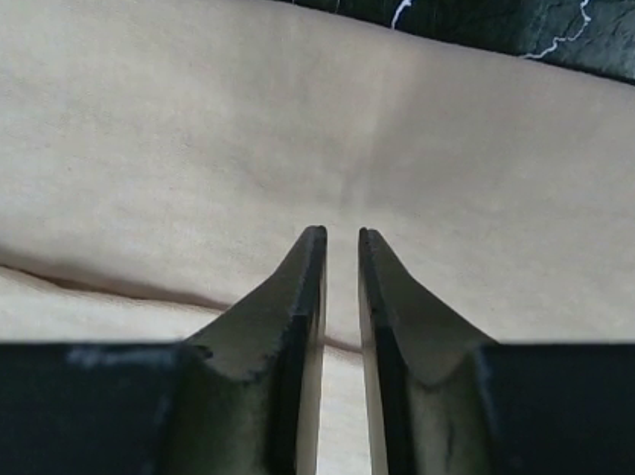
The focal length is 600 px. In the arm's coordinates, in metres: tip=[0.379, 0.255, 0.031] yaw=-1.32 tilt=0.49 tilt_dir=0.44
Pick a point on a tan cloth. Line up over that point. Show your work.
Tan cloth: at (125, 134)
Going straight down, the gripper lands at: (346, 210)
Gap right in the image ≈ -0.060 m
Gap up in the image ≈ 0.021 m
Image right, in the arm's axes = (cos(yaw), sin(yaw)) = (cos(-1.32), sin(-1.32)) = (0.248, -0.969)
Image up, in the arm's axes = (-sin(yaw), cos(yaw)) = (0.969, 0.248)
Move = gap right × image right + gap up × image up = -0.060 × (0.248, -0.969) + 0.021 × (0.969, 0.248) = (0.005, 0.063) m
New position = tip + move = (0.379, 0.255) + (0.005, 0.063) = (0.384, 0.318) m
Distance to move = √(0.005² + 0.063²) = 0.063 m
Lined up already (within 0.02 m)? 0.063 ≥ 0.02, so no
